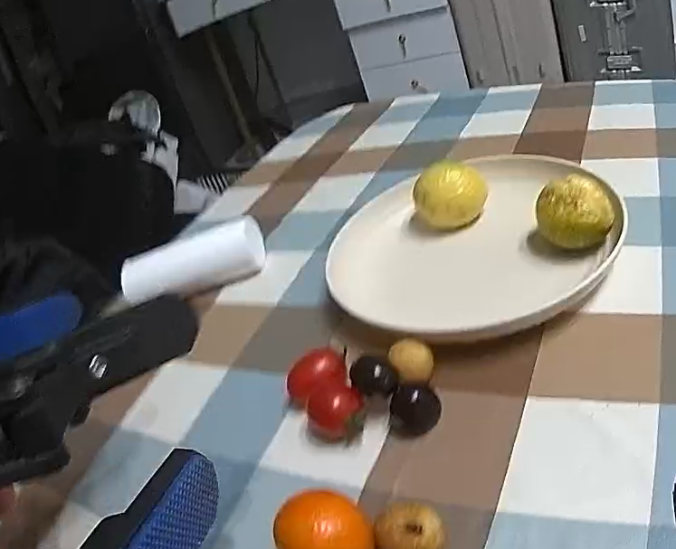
What's the z-distance of the surface at (368, 280) from the camera? Measure in meters.
0.379 metres
depth check: the surface at (551, 417) vs the surface at (363, 282), which is farther
The surface at (363, 282)
Can you tell how far the surface at (280, 461) is from the camera? Measure in meters.
0.285 metres
Can you see whether the surface at (458, 451) or the surface at (361, 42) is farther from the camera?
The surface at (361, 42)
